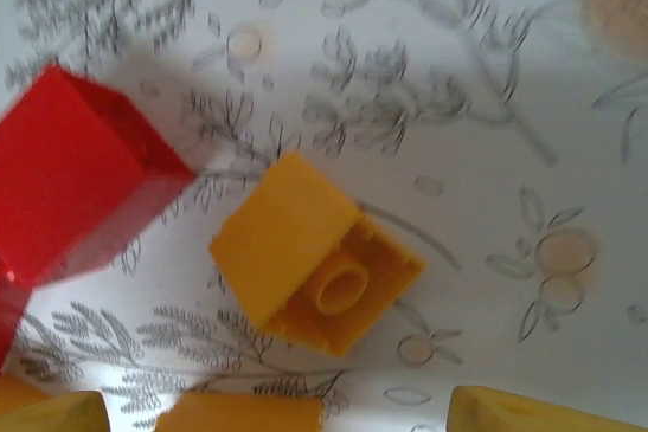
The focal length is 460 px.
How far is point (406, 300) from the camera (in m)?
0.12
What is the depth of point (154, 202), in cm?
11.3
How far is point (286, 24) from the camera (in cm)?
11.6
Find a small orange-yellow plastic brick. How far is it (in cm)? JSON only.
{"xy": [312, 270], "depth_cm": 9.0}
